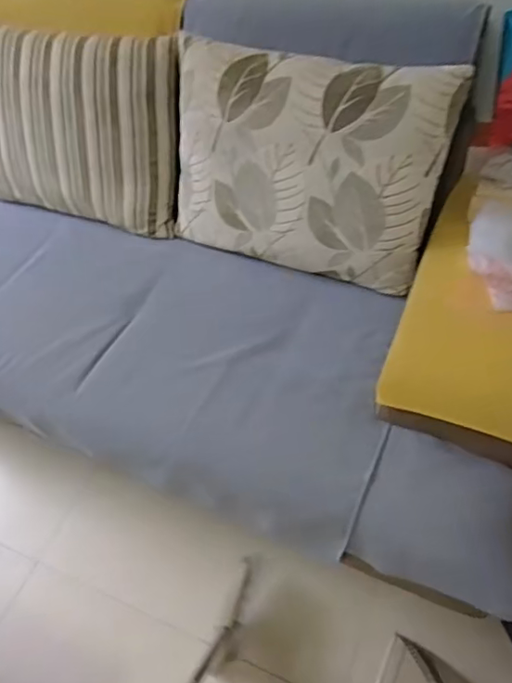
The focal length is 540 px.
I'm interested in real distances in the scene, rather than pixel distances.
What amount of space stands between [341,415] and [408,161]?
537mm

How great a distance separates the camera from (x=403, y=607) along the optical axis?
1.253m

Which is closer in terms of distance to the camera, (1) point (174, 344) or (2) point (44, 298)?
(1) point (174, 344)

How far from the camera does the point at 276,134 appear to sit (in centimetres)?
120.6

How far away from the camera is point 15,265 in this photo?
1.519 m

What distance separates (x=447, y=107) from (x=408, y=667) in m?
1.145

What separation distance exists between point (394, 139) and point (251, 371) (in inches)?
22.36

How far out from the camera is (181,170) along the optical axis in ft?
4.626

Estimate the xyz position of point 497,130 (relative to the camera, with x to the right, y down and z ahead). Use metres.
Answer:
(0.564, -0.492, 1.268)

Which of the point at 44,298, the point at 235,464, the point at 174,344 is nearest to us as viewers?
the point at 235,464

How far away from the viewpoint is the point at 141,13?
1.371 meters

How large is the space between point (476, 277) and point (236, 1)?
2.811ft

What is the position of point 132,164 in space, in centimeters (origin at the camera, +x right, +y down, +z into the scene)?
(-32.5, -46.3, 142.5)

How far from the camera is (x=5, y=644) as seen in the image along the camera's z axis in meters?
1.218

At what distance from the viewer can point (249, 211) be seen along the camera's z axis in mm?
1322

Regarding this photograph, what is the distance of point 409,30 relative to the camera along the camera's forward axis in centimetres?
115.8

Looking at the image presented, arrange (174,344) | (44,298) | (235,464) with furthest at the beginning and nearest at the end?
(44,298) → (174,344) → (235,464)

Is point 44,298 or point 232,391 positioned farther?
point 44,298

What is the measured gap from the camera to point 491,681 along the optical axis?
1.146 m

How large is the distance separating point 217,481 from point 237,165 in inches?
28.58

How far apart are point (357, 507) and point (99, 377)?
0.627 m

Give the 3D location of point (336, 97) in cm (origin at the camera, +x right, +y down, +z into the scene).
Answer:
(16.5, -50.1, 111.8)

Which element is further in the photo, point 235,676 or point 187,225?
point 187,225
